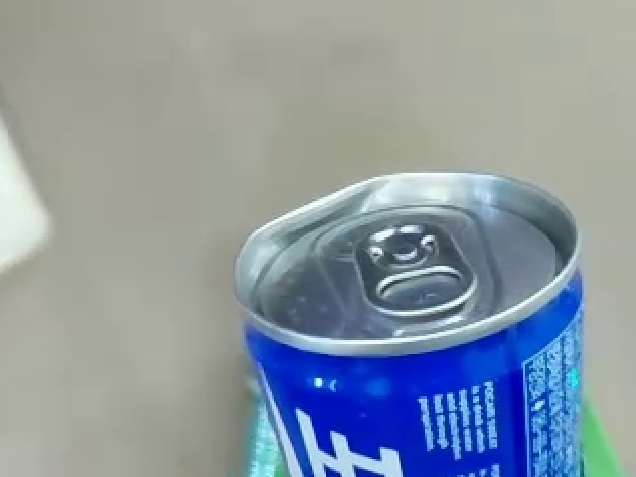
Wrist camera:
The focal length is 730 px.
Question: Give me the range from the camera to pixel (x=351, y=453). Round it.
Answer: Approximately 10 centimeters

Question: What is the distance between the camera and pixel (x=162, y=463)? Round it.
Answer: Approximately 42 centimeters

Question: Tell me the distance between pixel (x=351, y=453) and pixel (x=216, y=425). Round it.
Answer: Approximately 34 centimeters

Question: distance from camera to pixel (x=218, y=125)? Round it.
Answer: Approximately 40 centimeters

Question: Guess how far pixel (x=226, y=254) is from the lens. Round it.
Answer: Approximately 41 centimeters

